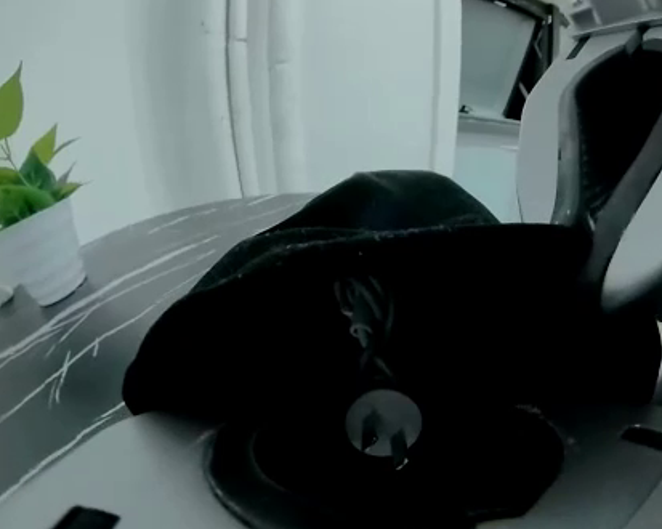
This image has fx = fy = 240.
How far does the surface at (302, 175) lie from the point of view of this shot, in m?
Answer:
Approximately 0.660 m
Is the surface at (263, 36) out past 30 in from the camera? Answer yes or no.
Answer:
No
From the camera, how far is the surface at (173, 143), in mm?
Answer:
Approximately 688 mm
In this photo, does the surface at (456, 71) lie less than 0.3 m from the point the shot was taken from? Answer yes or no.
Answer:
No
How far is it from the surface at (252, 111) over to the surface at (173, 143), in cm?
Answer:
Approximately 32.8 cm
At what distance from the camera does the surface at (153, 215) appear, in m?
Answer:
Approximately 0.720 m
